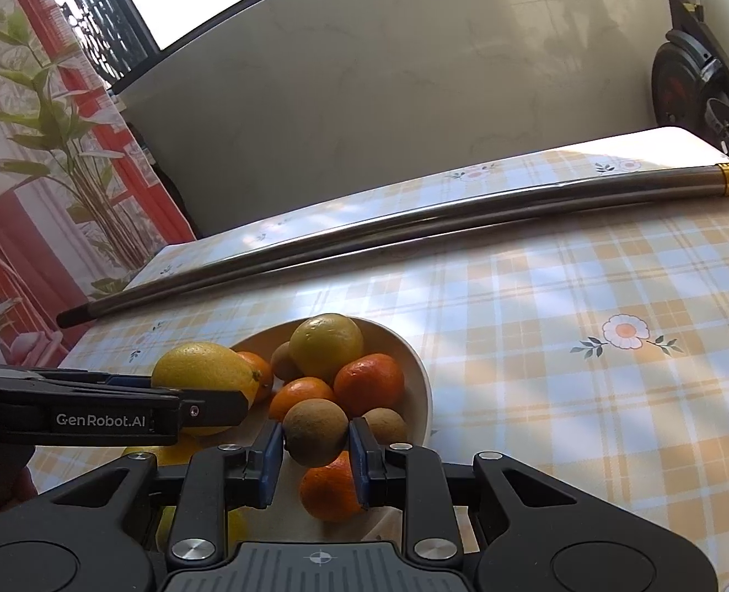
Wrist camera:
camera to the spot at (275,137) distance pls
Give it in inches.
60.0 in
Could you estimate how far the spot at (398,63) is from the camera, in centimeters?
125.7 cm
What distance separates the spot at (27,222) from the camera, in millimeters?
723 mm
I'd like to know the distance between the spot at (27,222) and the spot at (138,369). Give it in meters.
0.702 m
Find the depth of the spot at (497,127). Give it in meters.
1.314 m
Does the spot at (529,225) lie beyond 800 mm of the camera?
no
